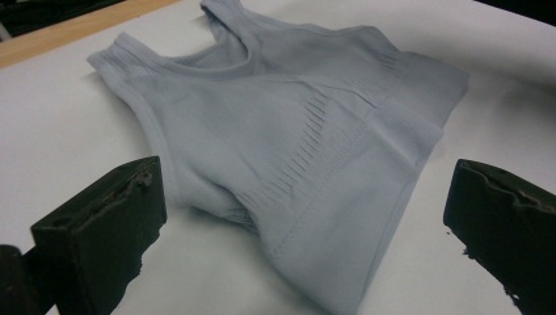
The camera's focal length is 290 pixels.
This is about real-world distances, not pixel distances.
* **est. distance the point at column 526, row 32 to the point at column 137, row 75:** 20.2 inches
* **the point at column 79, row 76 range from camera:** 11.6 inches
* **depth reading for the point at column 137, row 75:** 9.9 inches
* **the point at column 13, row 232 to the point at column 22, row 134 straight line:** 3.9 inches
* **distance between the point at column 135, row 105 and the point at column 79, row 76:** 4.9 inches
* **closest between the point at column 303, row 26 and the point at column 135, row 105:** the point at column 135, row 105
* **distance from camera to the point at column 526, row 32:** 15.8 inches
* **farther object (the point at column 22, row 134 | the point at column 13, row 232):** the point at column 22, row 134
